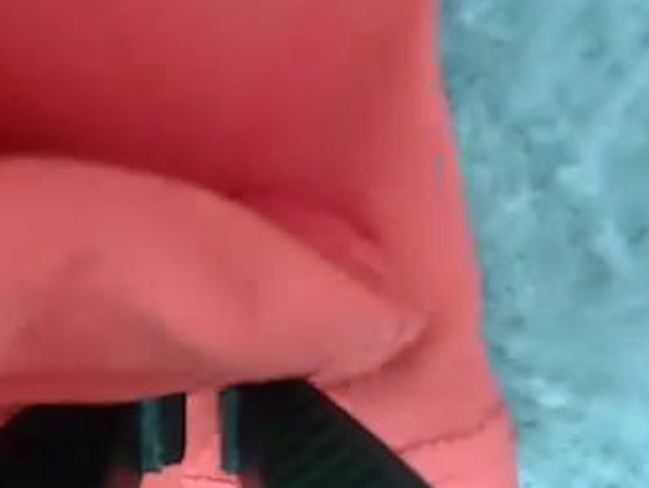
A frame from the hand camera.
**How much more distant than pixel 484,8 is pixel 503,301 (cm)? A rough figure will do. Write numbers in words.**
Two centimetres.

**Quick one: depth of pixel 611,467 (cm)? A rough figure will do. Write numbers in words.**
Fourteen centimetres.

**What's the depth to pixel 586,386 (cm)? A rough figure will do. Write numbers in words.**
Thirteen centimetres.

